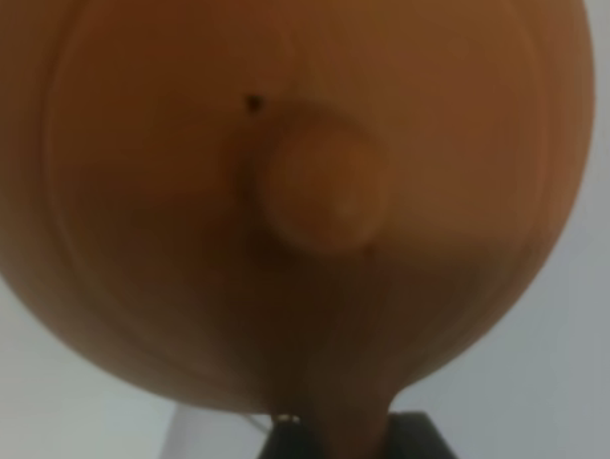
Looking through the camera, pixel (x=116, y=434) is about 14.4 inches away.
Measured point to point, pixel (x=542, y=423) and pixel (x=12, y=379) are 10.2 inches apart.
In the comparison between pixel (x=542, y=423) and pixel (x=12, y=379), the closer to the camera is pixel (x=12, y=379).
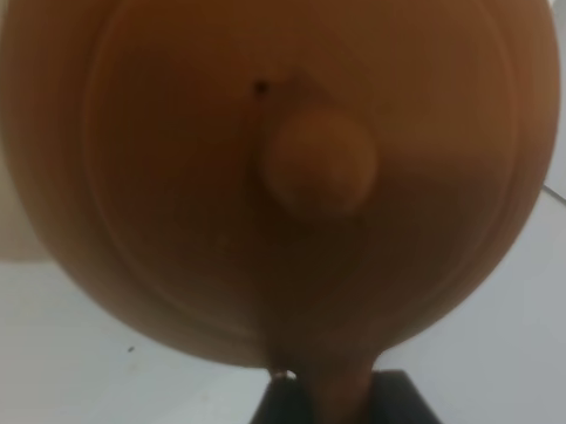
Looking through the camera, pixel (x=218, y=57) is about 3.8 inches away.
Measured point to point, pixel (x=510, y=269) and pixel (x=218, y=57) are 18.5 inches apart.
In the comparison between pixel (x=474, y=408) and pixel (x=179, y=75), the closer to the camera is pixel (x=179, y=75).
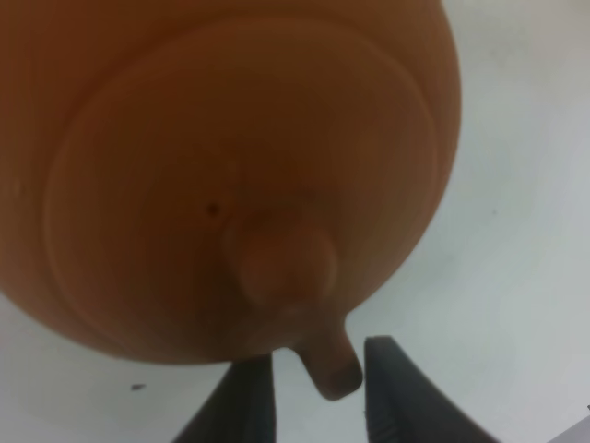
Looking through the camera, pixel (x=402, y=289) is about 9.0 inches away.
Measured point to point, pixel (x=532, y=123) and pixel (x=501, y=176) are 0.9 inches apart.
In the comparison between pixel (x=216, y=430) and pixel (x=240, y=360), the closer to the camera is pixel (x=216, y=430).
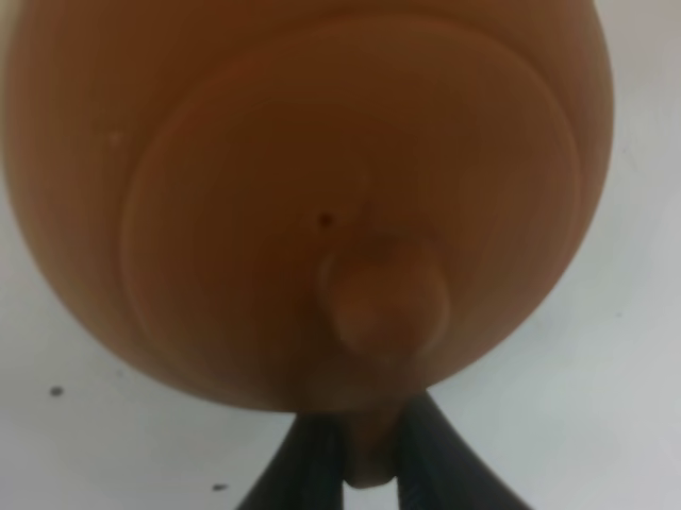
Looking through the camera, the loop handle located at (x=367, y=468) is about 4.3 inches away.
Measured point to point, pixel (x=6, y=358) and the loop handle located at (x=367, y=468) are 4.4 inches apart.
In the comparison between pixel (x=490, y=451) and pixel (x=414, y=465), the closer to the camera is pixel (x=414, y=465).
